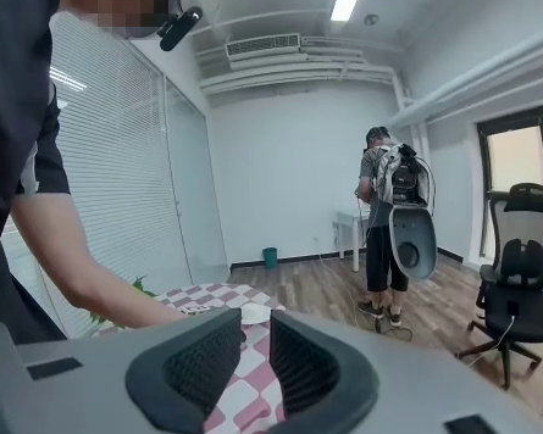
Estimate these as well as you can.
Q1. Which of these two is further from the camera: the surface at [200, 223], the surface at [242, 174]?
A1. the surface at [242, 174]

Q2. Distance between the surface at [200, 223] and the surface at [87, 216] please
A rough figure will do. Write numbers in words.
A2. one hundred thirty-three centimetres

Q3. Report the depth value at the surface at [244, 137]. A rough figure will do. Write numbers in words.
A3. two hundred sixty-six centimetres

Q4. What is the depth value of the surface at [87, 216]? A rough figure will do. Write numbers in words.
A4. sixty centimetres

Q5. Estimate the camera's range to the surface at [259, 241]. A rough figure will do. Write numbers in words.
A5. two hundred eighty-four centimetres

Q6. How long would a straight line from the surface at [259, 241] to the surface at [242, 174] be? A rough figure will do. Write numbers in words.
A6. one hundred six centimetres

